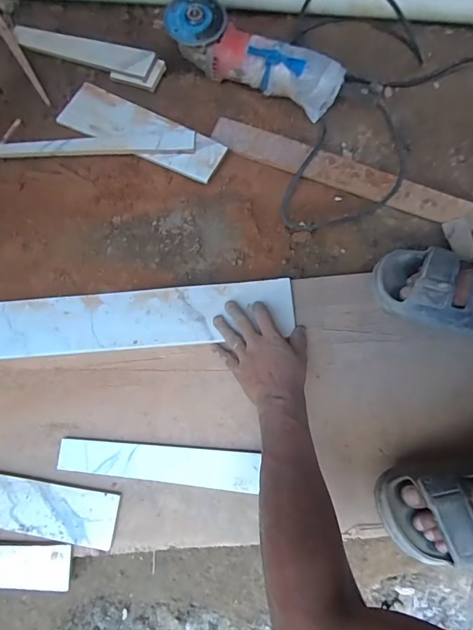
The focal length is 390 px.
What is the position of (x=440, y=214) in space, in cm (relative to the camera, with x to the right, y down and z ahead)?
(31.2, -15.2, 63.0)

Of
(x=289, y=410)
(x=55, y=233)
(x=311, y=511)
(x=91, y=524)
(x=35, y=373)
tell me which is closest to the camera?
(x=311, y=511)

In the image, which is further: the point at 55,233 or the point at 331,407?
the point at 55,233

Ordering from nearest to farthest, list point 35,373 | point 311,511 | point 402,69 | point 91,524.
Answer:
point 311,511 < point 91,524 < point 35,373 < point 402,69

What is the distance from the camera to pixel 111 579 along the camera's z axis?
0.484 metres

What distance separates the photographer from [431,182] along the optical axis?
0.656 metres

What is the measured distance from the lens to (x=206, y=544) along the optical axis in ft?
1.540

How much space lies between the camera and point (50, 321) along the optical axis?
552 mm

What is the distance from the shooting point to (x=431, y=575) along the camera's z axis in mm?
488

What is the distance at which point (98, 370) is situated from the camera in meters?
0.542

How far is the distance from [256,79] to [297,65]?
6.6 cm

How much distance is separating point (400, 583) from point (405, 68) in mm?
800

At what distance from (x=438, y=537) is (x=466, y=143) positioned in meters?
0.593

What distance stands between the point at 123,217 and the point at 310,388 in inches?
15.40

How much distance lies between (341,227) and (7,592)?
0.680 meters

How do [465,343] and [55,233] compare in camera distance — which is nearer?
[465,343]

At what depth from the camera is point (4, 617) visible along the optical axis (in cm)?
46.8

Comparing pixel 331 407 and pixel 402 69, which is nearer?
pixel 331 407

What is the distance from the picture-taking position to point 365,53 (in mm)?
719

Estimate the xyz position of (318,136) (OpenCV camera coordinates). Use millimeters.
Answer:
(131, -287, 661)

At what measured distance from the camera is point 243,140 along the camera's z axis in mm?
637

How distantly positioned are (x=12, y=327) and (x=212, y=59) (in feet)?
1.686

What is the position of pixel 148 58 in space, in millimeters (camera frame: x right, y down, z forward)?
(-145, -418, 662)
